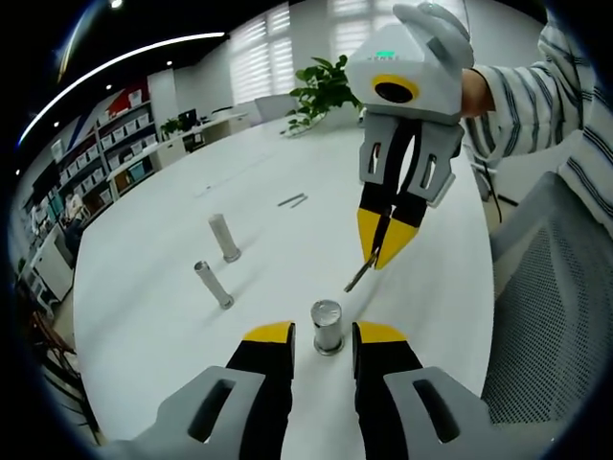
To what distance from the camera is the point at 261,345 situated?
0.247 ft

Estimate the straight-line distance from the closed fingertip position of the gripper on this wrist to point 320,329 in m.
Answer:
0.009

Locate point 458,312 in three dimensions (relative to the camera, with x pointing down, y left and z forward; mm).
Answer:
(84, -147, 168)

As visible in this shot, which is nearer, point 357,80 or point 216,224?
point 357,80

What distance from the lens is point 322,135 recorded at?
2.397ft

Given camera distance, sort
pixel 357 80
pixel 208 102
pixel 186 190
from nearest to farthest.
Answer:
pixel 357 80 < pixel 186 190 < pixel 208 102

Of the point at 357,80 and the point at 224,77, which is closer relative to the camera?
the point at 357,80

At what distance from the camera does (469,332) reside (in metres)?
0.148

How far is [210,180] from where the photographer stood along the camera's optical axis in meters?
0.480

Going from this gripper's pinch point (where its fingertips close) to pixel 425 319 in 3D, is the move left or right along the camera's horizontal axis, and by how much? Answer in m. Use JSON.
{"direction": "right", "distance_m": 0.102}

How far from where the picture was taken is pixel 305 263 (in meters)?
0.242

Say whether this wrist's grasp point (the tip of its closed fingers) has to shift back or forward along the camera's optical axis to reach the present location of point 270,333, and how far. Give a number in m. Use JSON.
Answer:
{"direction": "back", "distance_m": 0.030}

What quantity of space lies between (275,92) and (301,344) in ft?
11.736

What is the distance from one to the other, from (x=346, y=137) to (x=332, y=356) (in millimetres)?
705

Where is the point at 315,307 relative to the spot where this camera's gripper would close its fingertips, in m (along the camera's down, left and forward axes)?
(-0.011, 0.007, 0.010)

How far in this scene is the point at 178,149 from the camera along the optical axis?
2.026 m

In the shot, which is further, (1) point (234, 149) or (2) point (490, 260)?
(1) point (234, 149)

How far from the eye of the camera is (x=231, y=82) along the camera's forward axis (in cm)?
297.8

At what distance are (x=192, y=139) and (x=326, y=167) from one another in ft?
12.652

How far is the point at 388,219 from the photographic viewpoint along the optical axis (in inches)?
6.11

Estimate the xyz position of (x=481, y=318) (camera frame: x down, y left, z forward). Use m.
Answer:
(0.093, -0.176, 0.156)

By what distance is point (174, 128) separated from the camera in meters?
2.190

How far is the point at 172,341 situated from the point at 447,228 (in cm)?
40.0

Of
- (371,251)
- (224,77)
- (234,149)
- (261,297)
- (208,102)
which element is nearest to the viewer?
(371,251)

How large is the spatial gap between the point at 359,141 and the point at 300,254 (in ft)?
1.780

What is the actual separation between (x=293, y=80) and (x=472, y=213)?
318.4cm

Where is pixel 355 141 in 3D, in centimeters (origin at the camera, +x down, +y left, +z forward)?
(-31.6, -12.1, 63.6)
